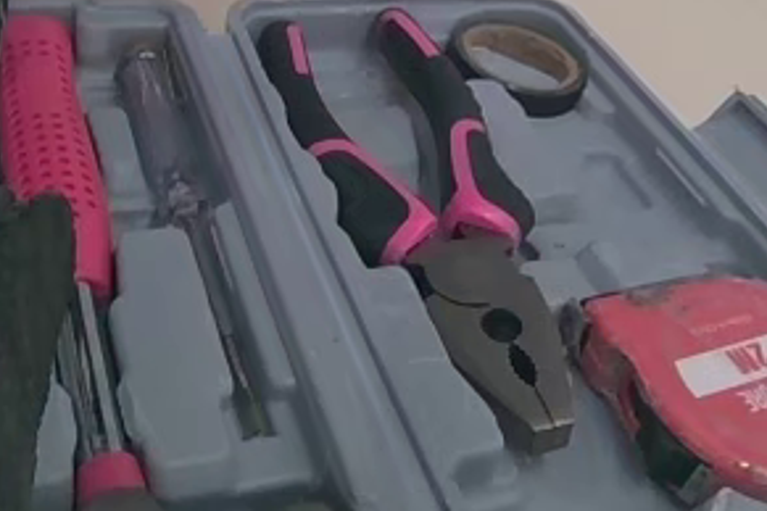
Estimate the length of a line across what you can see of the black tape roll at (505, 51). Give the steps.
True size ~ 4.5 cm
Opposite edges: (461, 24), (578, 96)
Apparent size = sqrt((578 - 461)**2 + (96 - 24)**2) = 137 px
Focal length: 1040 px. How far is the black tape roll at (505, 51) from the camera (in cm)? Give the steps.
Distance from the camera = focal length * true size / apparent size = 1040 * 4.5 / 137 = 34.2 cm
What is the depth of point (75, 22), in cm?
28.6
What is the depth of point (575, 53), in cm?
32.9
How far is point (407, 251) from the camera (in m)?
0.240
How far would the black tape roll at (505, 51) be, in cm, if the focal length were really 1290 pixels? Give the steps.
Distance from the camera = focal length * true size / apparent size = 1290 * 4.5 / 137 = 42.4 cm
